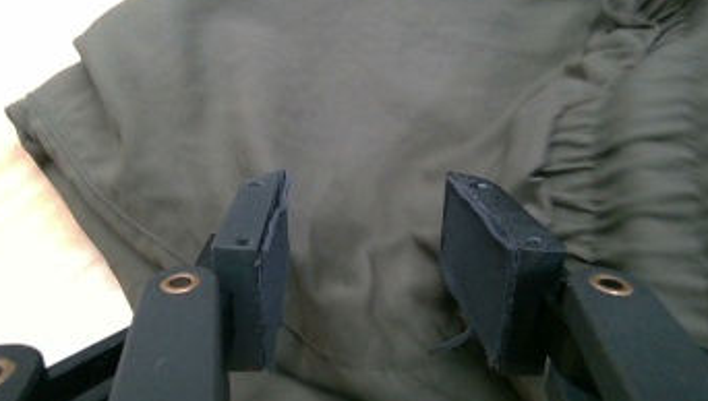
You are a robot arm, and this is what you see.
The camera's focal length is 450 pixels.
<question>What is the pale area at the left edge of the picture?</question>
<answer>It is a bright, pale surface that the fabric is lying on.</answer>
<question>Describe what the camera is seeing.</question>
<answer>A dark grey-green piece of fabric, possibly a garment, lies spread over a pale surface, with gathered ruffles along the right side. Two dark gripper fingers with worn pads reach in from the bottom of the view. The fingers are open, with a gap between them.</answer>
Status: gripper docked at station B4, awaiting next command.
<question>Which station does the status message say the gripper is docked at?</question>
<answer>The gripper is docked at station B4.</answer>
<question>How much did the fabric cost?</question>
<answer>Can't tell from the photo.</answer>
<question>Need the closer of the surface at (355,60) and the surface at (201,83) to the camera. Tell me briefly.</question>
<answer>The surface at (201,83) is nearer.</answer>
